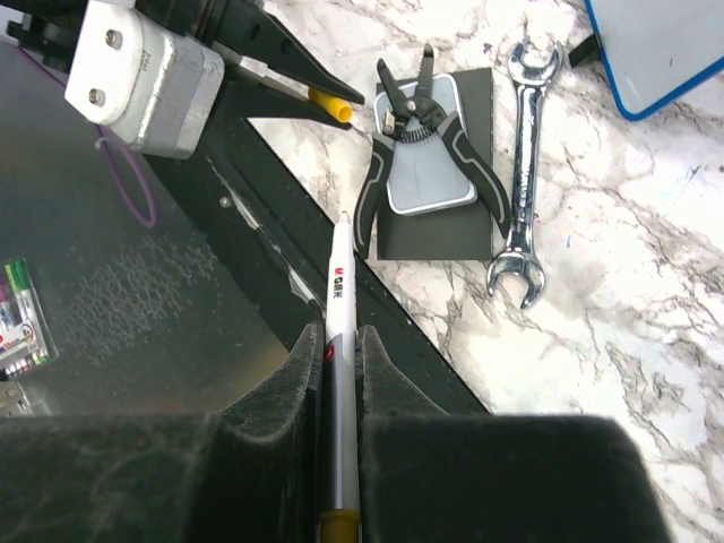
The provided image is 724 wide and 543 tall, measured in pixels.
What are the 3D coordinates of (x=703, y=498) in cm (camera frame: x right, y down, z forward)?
(26.3, 17.4, 34.2)

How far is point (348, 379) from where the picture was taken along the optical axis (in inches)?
4.52

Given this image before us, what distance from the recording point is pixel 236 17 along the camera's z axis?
0.186 m

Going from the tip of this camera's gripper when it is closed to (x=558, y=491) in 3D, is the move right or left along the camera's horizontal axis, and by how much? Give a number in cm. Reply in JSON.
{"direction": "right", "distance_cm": 1.9}

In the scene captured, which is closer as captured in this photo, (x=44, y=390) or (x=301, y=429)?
(x=301, y=429)

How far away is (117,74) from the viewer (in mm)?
140

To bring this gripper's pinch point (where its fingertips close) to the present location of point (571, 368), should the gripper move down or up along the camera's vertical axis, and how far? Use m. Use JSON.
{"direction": "down", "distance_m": 0.059}

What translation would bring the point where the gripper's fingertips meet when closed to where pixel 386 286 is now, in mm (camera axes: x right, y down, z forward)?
(26, -8, 278)

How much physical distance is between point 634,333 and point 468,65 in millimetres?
266

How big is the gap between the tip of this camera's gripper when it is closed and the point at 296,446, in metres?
0.082

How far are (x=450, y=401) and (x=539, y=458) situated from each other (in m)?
0.396

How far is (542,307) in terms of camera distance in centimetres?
37.6

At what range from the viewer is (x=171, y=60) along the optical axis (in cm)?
14.0

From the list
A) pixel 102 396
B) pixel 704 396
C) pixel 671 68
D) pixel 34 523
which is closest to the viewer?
pixel 34 523

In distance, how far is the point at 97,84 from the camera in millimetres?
145

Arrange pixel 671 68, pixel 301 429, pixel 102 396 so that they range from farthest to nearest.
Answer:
pixel 102 396 > pixel 671 68 > pixel 301 429

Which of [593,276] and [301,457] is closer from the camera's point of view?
[301,457]

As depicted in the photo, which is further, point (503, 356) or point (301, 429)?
point (503, 356)

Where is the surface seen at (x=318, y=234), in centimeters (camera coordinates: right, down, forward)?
(-4.8, -4.0, 44.9)

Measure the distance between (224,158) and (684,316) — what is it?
17.90 inches

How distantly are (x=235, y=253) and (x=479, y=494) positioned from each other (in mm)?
476

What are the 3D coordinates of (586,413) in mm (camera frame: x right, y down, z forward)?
(185, 116, 368)

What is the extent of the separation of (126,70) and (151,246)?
1.392 feet

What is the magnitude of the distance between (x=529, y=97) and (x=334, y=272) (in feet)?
0.960

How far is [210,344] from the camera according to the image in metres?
0.498

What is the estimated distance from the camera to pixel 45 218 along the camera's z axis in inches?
23.01

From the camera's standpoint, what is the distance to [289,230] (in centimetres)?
45.9
